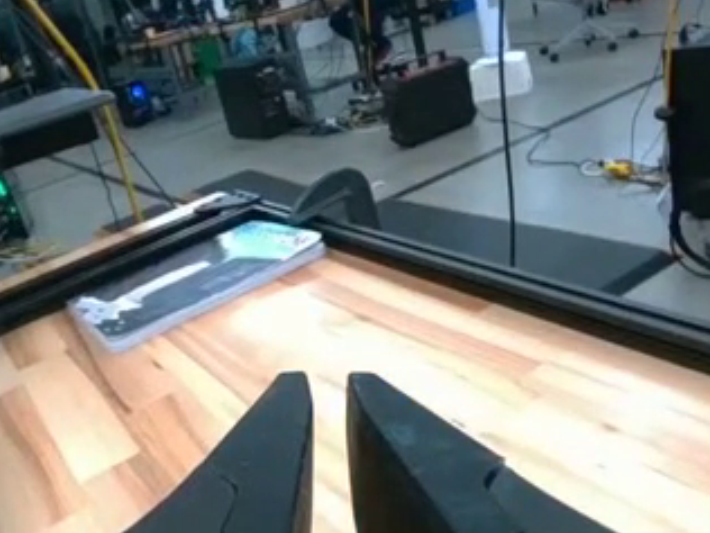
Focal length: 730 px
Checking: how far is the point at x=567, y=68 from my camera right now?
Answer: 517.8 centimetres
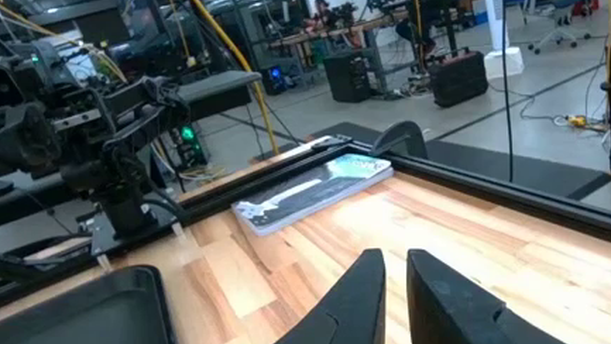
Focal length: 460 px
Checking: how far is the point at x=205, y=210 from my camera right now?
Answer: 73.6 centimetres
